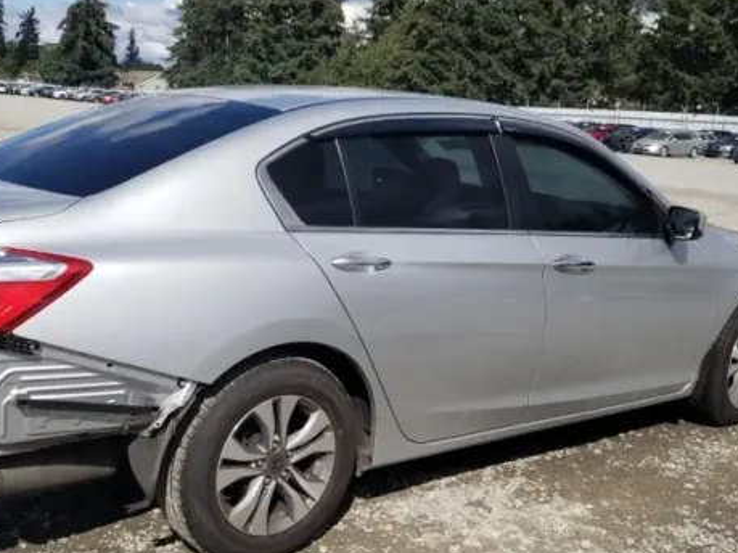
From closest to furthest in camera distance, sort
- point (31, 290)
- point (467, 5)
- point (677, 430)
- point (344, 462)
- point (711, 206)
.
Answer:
point (31, 290)
point (344, 462)
point (677, 430)
point (711, 206)
point (467, 5)

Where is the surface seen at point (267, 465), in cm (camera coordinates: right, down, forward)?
(-35, 66, 343)

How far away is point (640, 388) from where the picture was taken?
4785mm

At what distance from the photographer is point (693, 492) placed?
4.50 m

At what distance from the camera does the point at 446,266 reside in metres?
3.80

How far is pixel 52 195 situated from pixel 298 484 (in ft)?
4.33

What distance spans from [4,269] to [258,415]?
0.98 metres

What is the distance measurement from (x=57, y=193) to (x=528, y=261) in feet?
6.19

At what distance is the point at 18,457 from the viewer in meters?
2.94

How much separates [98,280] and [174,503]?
32.2 inches

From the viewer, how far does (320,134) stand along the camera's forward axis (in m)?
3.69

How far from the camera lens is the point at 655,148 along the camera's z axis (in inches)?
1885

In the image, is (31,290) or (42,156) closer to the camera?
(31,290)

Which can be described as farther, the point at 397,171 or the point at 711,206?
the point at 711,206

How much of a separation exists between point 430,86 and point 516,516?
7388 centimetres

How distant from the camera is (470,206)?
404cm

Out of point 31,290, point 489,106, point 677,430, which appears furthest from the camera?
point 677,430

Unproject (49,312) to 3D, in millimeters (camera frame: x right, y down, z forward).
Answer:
(-944, 106, 2886)

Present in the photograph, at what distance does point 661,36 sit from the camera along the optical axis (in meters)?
76.2

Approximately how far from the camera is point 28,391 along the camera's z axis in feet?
9.38

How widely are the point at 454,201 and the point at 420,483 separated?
128 centimetres

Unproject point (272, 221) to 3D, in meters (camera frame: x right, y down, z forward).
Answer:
(-0.33, -0.19, 3.42)

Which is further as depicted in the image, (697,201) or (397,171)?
(697,201)
